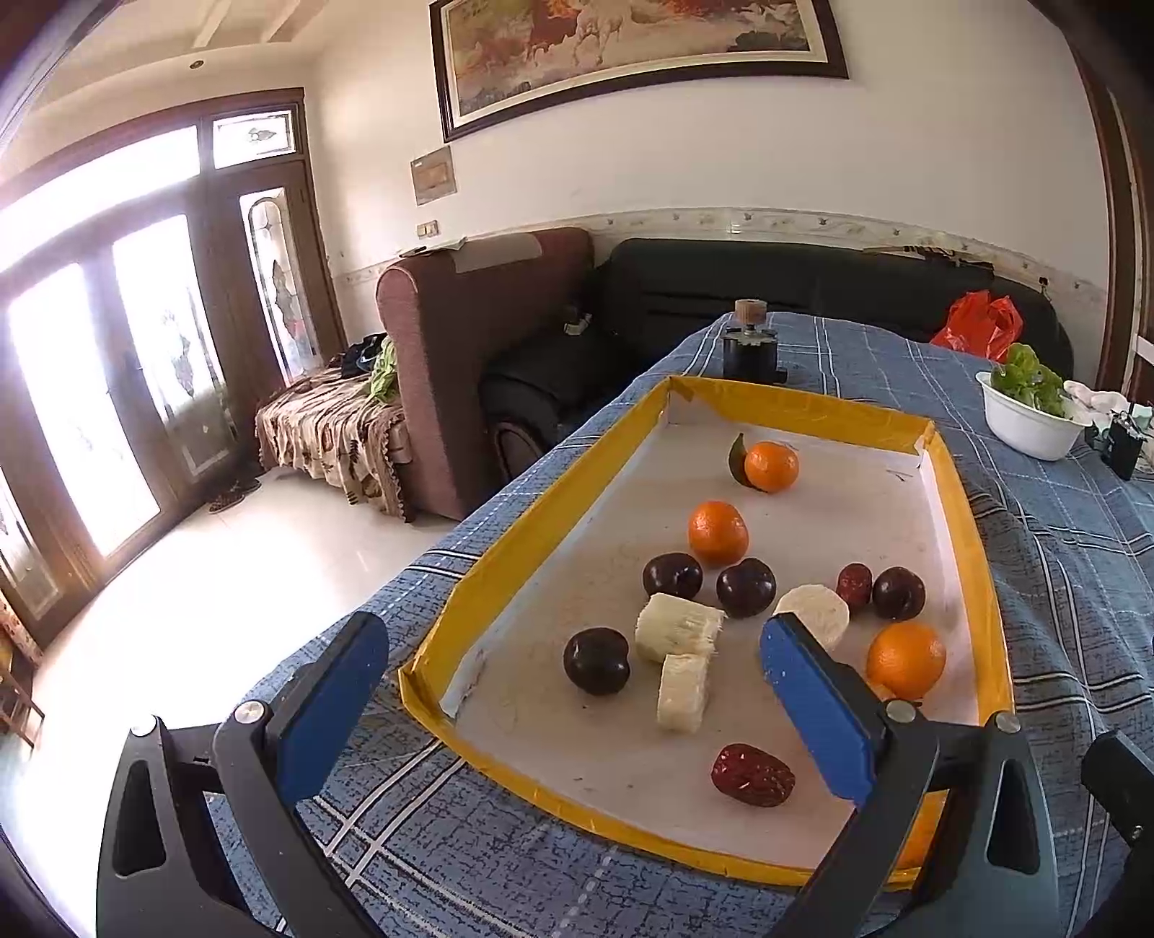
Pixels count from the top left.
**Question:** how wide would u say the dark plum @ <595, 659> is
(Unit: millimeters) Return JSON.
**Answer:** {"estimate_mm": 26}

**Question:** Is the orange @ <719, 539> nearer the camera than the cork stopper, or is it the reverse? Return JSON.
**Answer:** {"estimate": "orange"}

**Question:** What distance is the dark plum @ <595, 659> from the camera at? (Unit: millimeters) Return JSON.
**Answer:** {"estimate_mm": 165}

